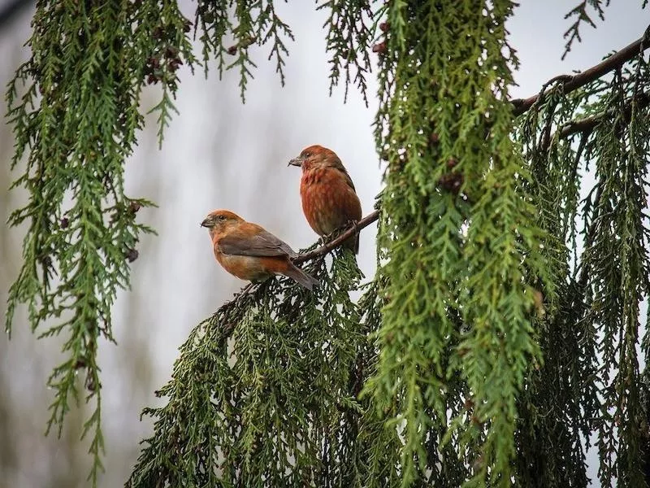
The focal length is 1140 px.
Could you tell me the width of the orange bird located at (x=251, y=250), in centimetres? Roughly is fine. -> Something like 7 centimetres.
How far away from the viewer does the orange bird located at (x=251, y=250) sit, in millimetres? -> Around 1360 millimetres.
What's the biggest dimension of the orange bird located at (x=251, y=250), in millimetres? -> 158 millimetres.
